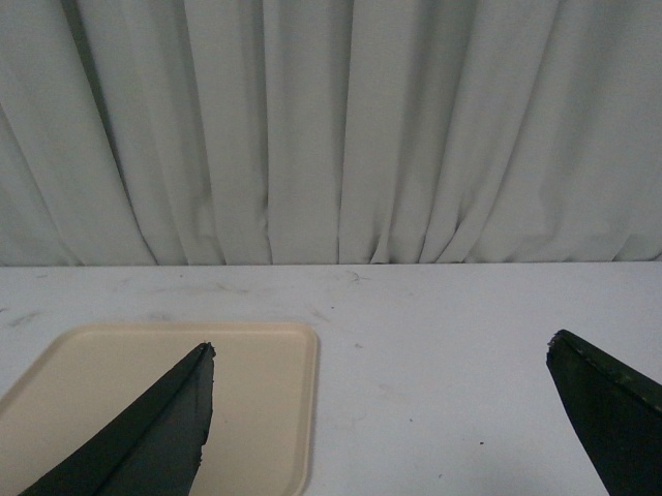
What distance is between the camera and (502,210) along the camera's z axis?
1.898ft

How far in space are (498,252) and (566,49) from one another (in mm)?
288

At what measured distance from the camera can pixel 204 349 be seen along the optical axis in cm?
10.1

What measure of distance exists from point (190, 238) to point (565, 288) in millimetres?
545

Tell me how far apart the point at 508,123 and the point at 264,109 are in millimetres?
294

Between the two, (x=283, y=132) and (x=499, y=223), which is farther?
(x=499, y=223)

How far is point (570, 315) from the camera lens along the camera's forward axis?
0.53 metres

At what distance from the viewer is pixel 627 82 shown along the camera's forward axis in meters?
0.47

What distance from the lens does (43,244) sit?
2.045 ft

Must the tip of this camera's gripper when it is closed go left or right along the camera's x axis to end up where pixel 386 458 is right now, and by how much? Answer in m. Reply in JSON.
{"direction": "right", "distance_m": 0.040}

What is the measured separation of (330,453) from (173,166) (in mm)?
385

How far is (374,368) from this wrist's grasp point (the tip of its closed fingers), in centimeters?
37.2

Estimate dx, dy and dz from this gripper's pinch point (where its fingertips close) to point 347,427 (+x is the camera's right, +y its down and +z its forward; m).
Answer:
(0.007, 0.143, 0.289)

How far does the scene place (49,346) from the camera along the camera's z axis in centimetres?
47.3

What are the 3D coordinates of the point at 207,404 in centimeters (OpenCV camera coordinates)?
(-2.9, 3.5, 9.4)

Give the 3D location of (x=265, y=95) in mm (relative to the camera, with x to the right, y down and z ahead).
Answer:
(-78, -184, 480)

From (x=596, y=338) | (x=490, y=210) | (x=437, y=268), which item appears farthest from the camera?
(x=437, y=268)

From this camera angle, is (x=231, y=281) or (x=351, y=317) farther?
(x=231, y=281)

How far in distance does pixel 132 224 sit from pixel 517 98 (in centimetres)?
53.9

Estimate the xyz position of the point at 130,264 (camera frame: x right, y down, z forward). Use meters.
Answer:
(-0.317, 0.017, 0.647)

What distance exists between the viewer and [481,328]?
512mm

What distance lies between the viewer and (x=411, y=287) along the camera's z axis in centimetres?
58.8

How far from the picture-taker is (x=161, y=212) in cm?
58.3

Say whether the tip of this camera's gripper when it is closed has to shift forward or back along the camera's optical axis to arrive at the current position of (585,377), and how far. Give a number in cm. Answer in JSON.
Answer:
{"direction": "back", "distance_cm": 1.8}

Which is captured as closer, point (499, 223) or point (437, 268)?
point (499, 223)

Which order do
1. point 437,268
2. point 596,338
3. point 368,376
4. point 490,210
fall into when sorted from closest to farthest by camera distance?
point 368,376, point 596,338, point 490,210, point 437,268

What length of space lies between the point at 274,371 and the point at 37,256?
0.46 meters
